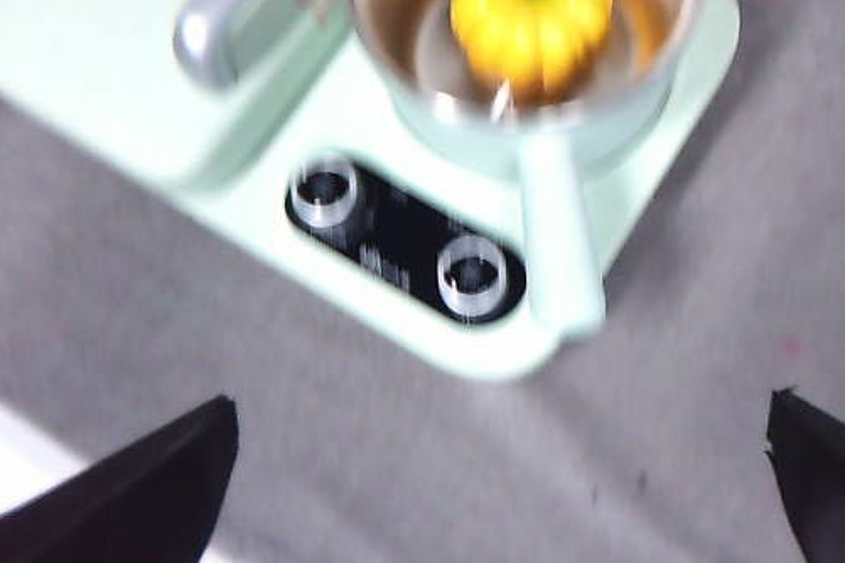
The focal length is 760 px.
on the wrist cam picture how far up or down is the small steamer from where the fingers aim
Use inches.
1.8 up
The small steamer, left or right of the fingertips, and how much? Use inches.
0.5 right
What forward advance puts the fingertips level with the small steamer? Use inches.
10.4
